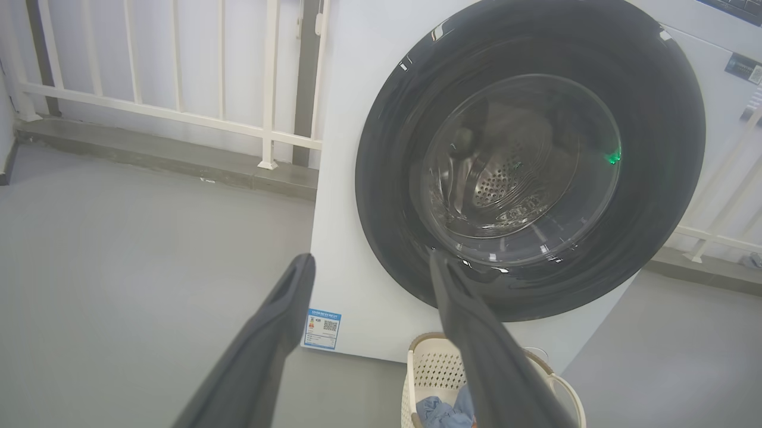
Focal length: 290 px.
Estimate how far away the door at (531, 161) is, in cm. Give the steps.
True size ≈ 47.6 cm
Edge pixels: (356, 161), (702, 161)
Size in the image = 702 − 356 = 346 px
Depth = focal length × true size ÷ size in the image = 290 × 47.6 ÷ 346 = 39.9 cm
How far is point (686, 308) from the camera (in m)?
1.19
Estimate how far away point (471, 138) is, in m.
0.46
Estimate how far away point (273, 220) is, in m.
1.13
